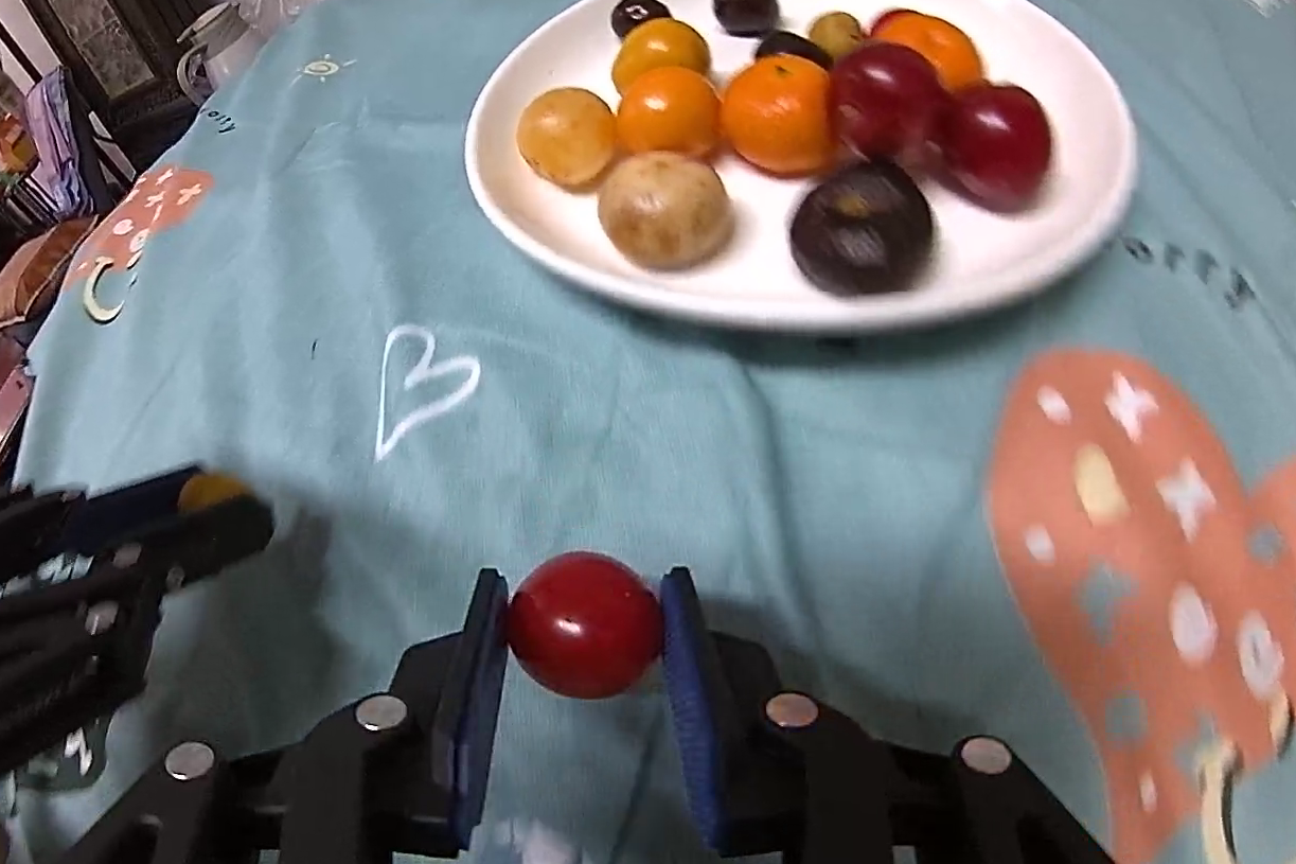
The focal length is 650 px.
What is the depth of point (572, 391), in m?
0.197
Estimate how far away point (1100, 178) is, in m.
0.147
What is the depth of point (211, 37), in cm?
74.2
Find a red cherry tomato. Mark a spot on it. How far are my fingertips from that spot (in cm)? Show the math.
Where the fingertips would meet: pixel (594, 604), depth ≈ 12.9 cm
Red cherry tomato: pixel (585, 622), depth ≈ 11.1 cm
Ahead = object depth − fingertip depth = 11.1 − 12.9 = -1.8 cm
Right of the fingertips ≈ -0.2 cm
Down from the fingertips ≈ -0.2 cm
Distance = √(ahead² + right² + down²) = √((-1.8)² + (-0.2)² + (-0.2)²) = 1.8 cm
